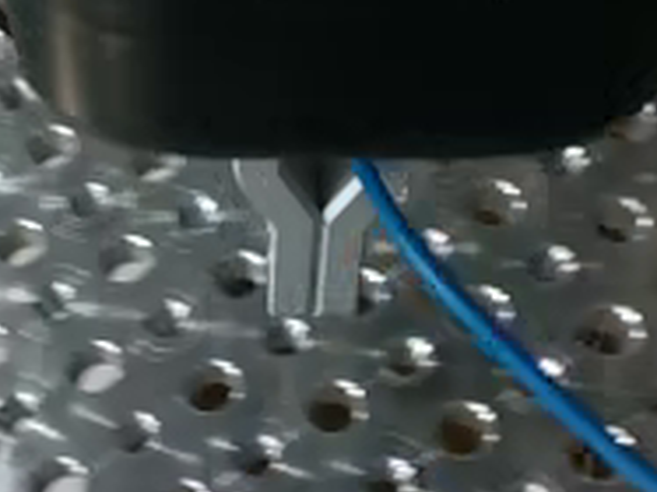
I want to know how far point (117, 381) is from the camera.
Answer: Approximately 17.3cm
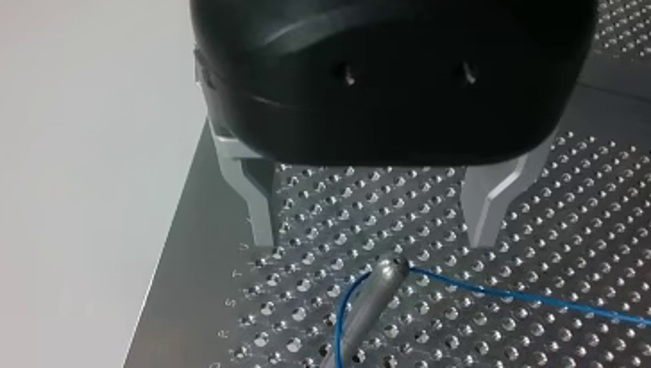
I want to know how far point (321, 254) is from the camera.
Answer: Approximately 36.6cm
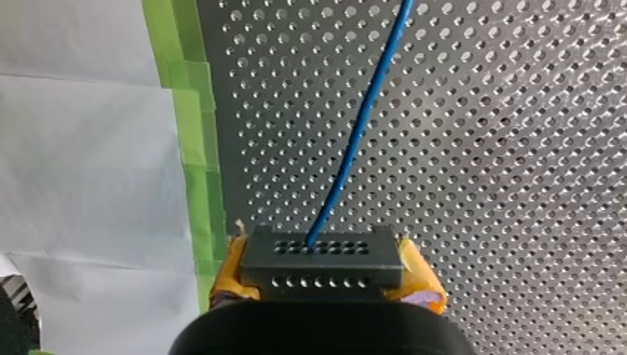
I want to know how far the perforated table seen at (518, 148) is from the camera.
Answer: Approximately 42.5cm
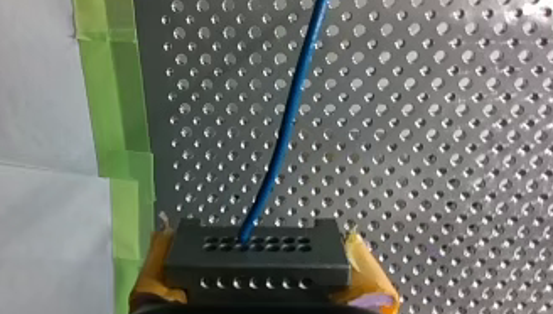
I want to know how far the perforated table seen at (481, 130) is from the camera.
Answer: Approximately 40.7cm
